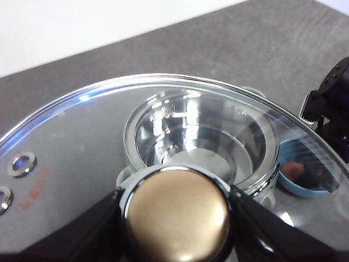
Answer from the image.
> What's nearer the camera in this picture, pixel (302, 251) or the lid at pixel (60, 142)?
pixel (302, 251)
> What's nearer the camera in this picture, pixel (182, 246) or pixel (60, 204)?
pixel (182, 246)
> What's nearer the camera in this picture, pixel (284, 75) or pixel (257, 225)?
pixel (257, 225)
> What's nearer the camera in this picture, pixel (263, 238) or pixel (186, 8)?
pixel (263, 238)
